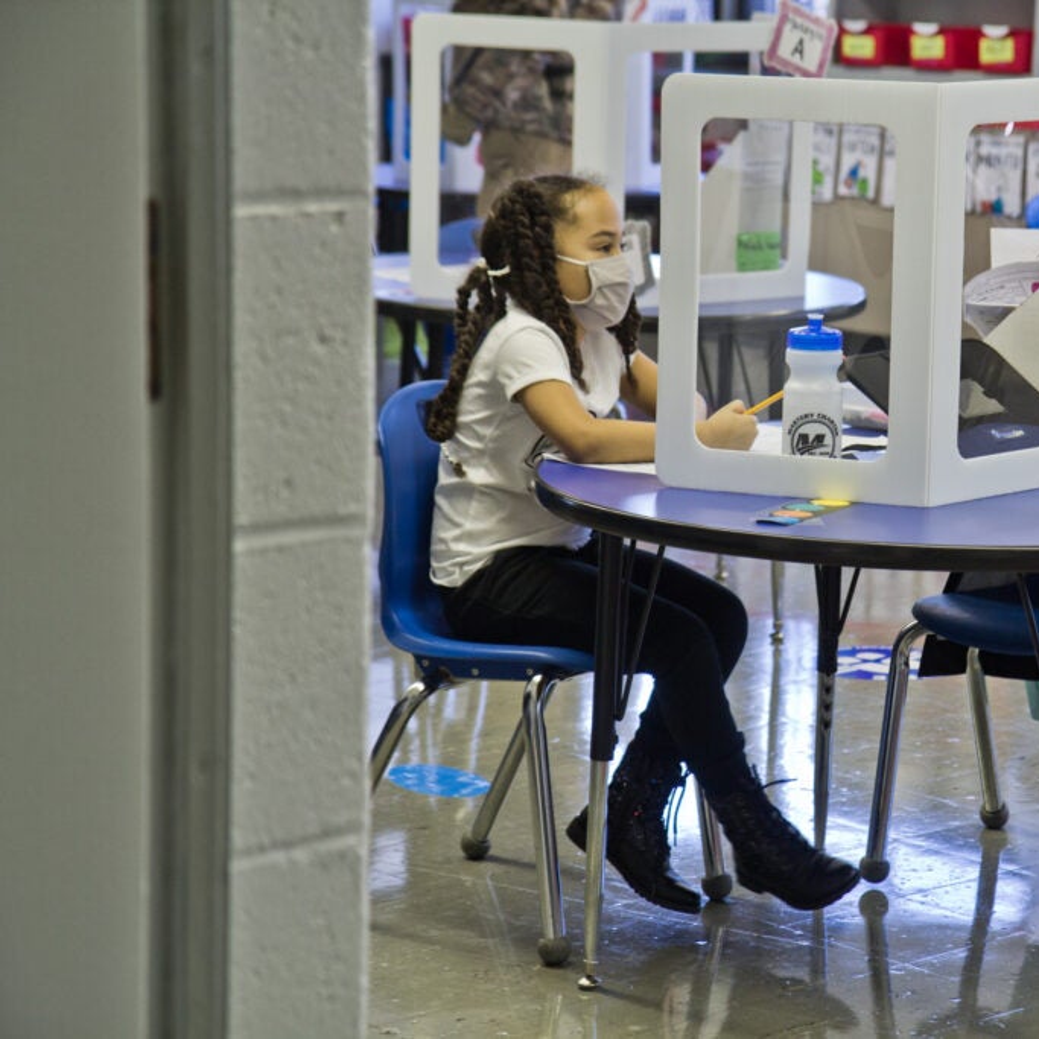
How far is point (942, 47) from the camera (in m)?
15.437
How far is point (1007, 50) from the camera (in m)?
15.281
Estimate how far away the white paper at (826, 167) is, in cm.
850.8
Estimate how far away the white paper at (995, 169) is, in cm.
653.7
